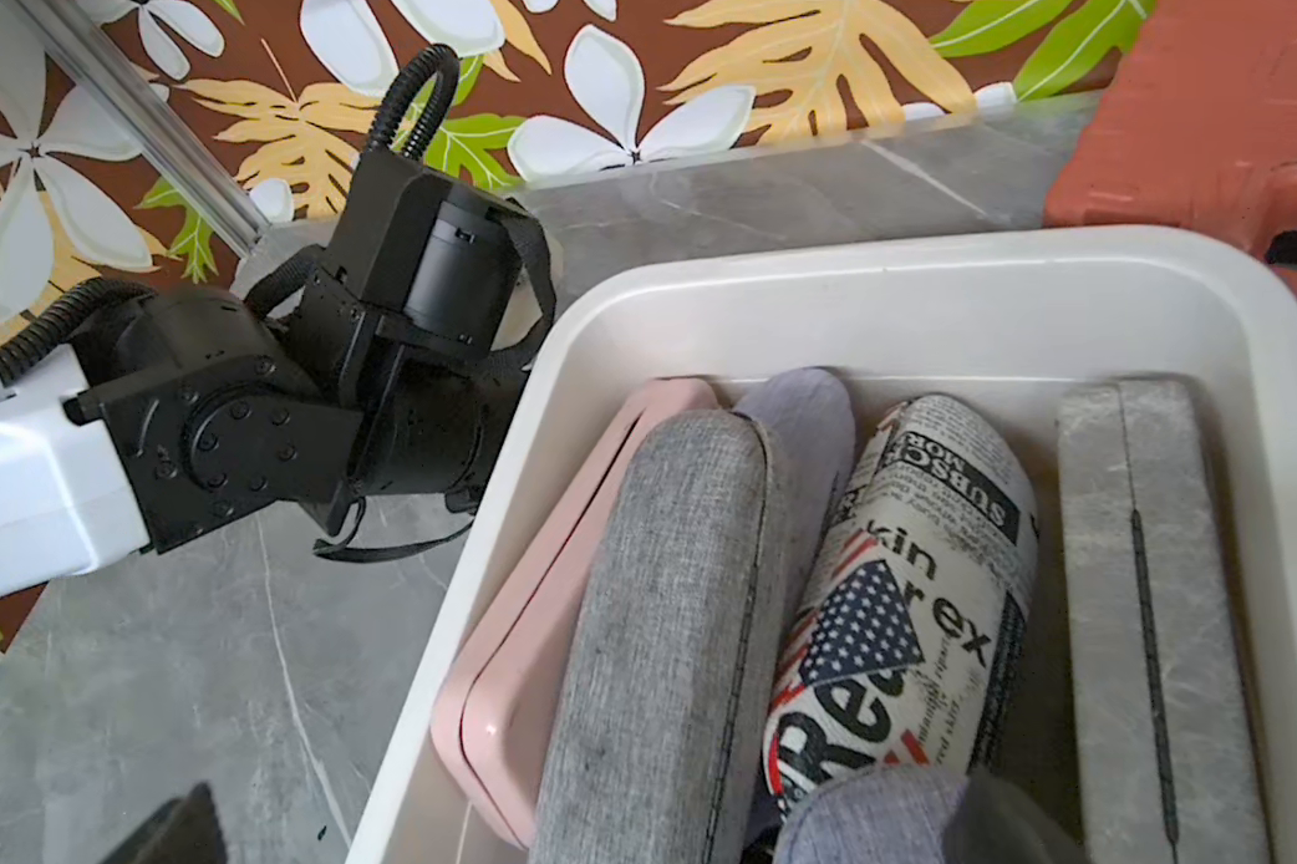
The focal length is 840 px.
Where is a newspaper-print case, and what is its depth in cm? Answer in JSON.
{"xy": [914, 579], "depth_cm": 24.1}
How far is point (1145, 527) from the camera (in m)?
0.221
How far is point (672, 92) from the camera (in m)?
0.639
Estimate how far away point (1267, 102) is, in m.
0.384
